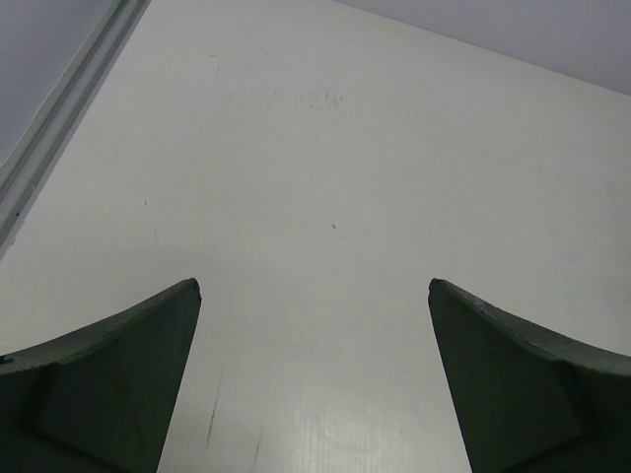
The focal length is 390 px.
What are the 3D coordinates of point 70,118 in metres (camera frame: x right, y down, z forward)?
(-0.273, -0.137, 0.422)

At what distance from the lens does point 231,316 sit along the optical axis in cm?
35.6

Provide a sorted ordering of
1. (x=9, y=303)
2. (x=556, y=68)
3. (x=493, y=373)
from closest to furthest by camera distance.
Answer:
(x=493, y=373) → (x=9, y=303) → (x=556, y=68)

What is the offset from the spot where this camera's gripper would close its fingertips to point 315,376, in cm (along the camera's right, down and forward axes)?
(-0.1, 10.4, 19.8)

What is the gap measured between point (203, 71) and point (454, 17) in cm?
43.6

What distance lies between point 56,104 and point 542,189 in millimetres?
626

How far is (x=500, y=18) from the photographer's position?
0.637 m

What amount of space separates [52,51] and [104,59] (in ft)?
0.200

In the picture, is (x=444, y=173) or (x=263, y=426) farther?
(x=444, y=173)

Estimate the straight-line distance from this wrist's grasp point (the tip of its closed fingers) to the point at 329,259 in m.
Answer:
0.257

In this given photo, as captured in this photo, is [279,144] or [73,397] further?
[279,144]

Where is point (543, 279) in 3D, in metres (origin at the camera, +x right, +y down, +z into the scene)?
(0.270, 0.044, 0.459)

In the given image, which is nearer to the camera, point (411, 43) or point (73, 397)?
point (73, 397)

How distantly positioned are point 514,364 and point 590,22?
776 millimetres

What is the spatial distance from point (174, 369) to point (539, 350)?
10.3 centimetres

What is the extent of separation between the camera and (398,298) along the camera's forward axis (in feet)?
1.324

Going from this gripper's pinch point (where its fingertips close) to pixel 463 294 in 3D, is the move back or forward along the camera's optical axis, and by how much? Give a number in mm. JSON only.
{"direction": "back", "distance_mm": 26}

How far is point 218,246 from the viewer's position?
0.384 meters

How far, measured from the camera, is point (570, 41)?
2.151ft

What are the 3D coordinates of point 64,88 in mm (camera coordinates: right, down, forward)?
(-303, -185, 457)

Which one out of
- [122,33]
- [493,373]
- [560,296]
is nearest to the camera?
[493,373]

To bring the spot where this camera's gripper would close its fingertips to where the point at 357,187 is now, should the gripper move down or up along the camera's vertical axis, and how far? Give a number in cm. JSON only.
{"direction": "up", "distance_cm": 8.2}

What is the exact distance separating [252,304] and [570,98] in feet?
2.121

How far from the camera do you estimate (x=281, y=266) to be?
0.390 metres

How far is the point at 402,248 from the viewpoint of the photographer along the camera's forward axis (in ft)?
1.419

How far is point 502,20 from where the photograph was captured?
63.8 cm

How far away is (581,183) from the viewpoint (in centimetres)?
55.5
